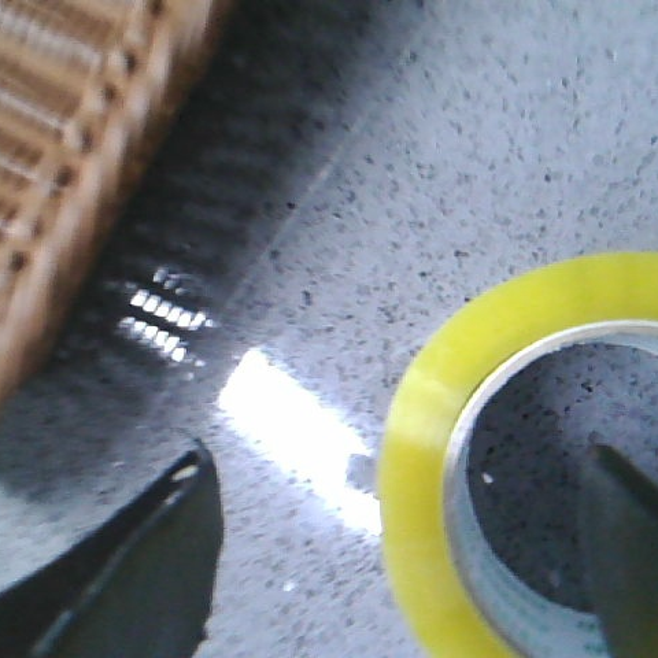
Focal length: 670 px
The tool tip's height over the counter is 7.6 centimeters.
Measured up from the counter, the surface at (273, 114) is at 0.0 centimeters.
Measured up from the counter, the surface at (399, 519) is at 4.4 centimeters.
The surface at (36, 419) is 0.0 centimeters above the counter.
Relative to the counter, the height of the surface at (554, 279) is 4.2 centimeters.
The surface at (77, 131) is 6.6 centimeters above the counter.
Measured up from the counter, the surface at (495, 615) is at 4.3 centimeters.
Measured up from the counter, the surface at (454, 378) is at 4.4 centimeters.
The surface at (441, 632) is 4.5 centimeters above the counter.
